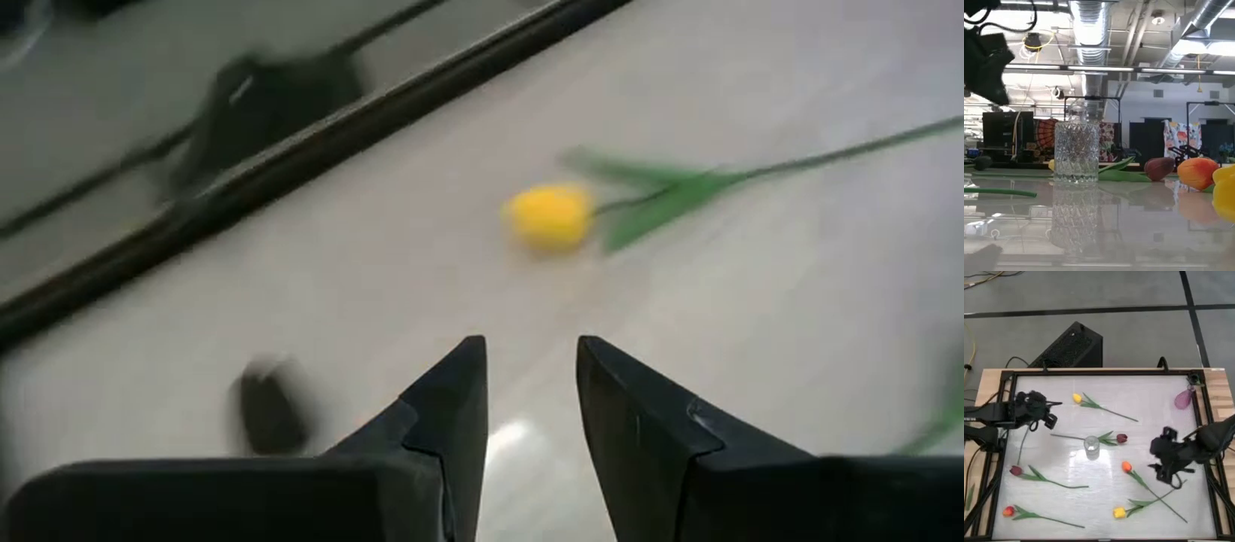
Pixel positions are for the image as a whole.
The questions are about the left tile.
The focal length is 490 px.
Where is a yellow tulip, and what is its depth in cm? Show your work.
Pixel: (551, 216)
Edge pixels: (508, 222), (593, 216)
Size in pixels = sqrt((593 - 508)^2 + (222 - 216)^2) = 85 px
Physical size ≈ 4.7 cm
Distance from the camera = focal length * physical size / size in pixels = 490 * 4.7 / 85 = 27.1 cm
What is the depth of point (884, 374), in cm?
24.0
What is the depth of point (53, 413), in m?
0.258
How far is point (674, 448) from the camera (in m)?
0.062
